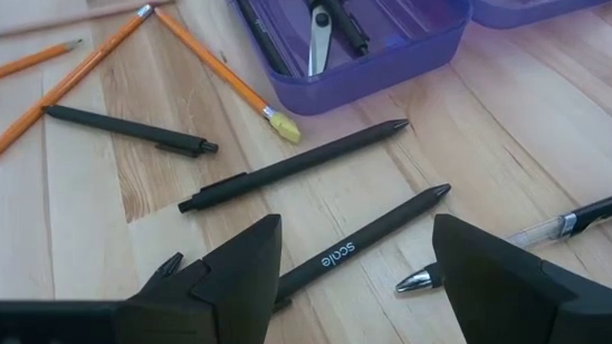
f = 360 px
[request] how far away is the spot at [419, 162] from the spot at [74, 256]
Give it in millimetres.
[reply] 204 mm.
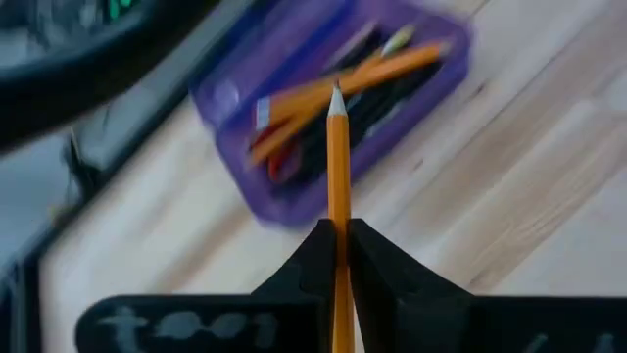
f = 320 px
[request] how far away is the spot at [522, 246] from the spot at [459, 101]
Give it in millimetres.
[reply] 114 mm.
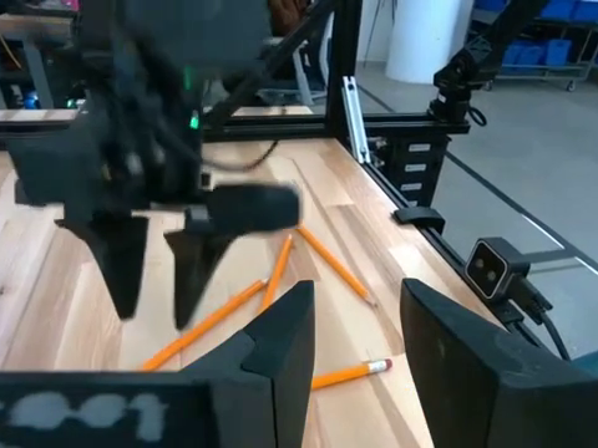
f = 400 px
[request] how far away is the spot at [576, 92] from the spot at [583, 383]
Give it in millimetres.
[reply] 6336 mm.
